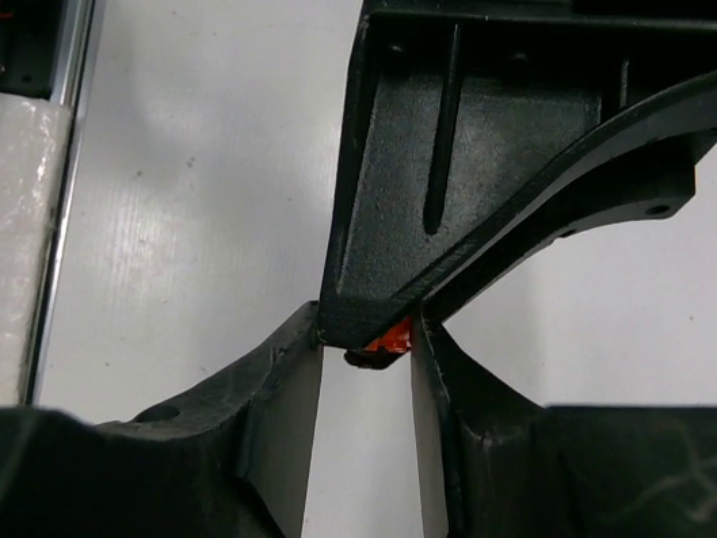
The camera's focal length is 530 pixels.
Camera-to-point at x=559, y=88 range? Around 0.124 m.
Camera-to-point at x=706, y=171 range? Around 0.524 m.
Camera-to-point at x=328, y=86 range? Around 0.465 m.
